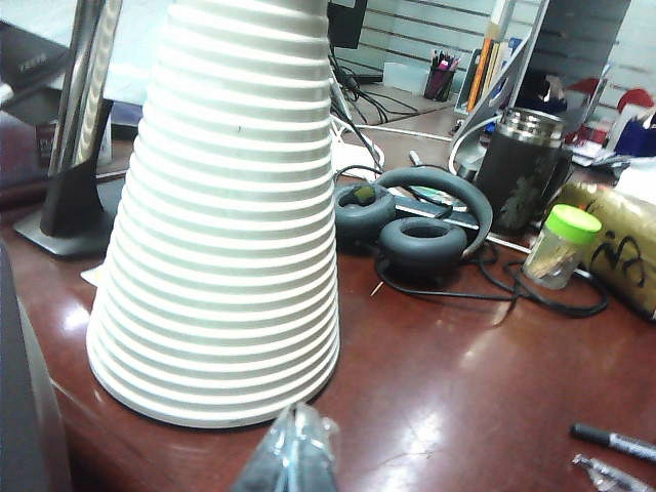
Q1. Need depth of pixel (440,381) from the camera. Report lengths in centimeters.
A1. 33.7 centimeters

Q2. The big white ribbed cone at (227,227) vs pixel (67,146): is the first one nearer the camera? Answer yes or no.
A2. Yes

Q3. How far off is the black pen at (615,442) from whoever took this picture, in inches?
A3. 12.1 inches

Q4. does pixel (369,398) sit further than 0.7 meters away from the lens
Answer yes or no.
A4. No

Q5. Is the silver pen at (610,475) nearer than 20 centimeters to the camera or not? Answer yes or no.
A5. No

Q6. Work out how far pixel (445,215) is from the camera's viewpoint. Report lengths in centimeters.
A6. 54.9 centimeters

